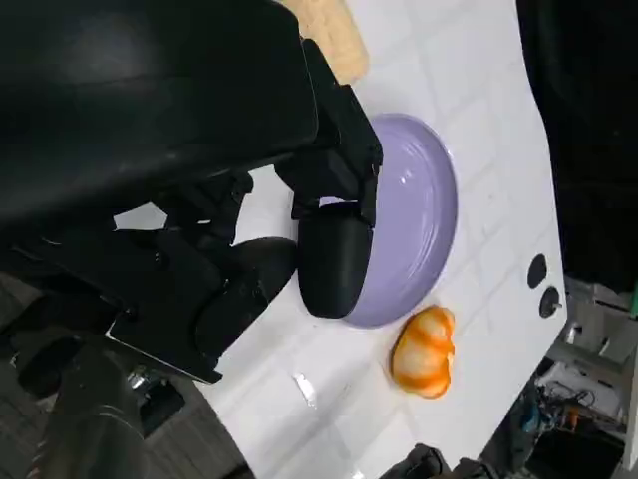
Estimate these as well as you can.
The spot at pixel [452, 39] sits 40 cm from the camera.
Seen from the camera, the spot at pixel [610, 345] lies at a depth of 261 cm.
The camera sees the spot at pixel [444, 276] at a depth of 47 cm.
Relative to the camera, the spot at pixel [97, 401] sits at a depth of 46 cm.
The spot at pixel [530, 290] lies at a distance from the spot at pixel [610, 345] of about 264 cm.
